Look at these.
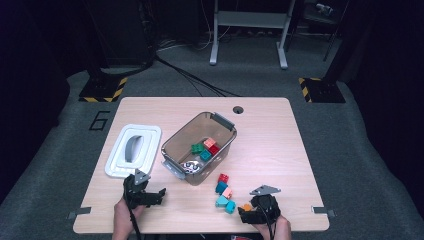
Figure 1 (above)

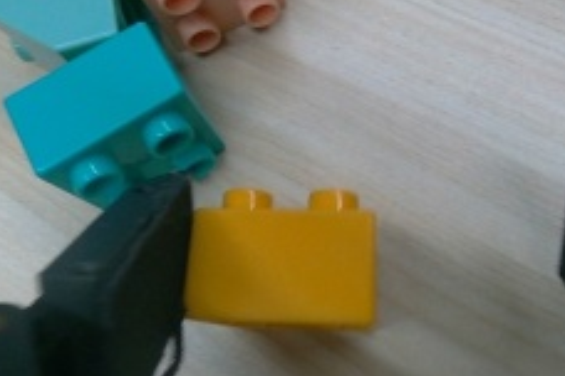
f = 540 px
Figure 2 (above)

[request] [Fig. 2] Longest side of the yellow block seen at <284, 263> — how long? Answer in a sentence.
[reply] In the real world, the longest dimension of the yellow block seen at <284, 263> is about 31 mm.
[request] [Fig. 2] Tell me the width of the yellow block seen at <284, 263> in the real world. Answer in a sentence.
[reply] A gripper closing on the yellow block seen at <284, 263> needs an opening of about 19 mm.
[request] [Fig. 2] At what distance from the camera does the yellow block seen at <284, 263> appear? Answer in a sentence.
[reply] The scene depth at the yellow block seen at <284, 263> is 87 mm.
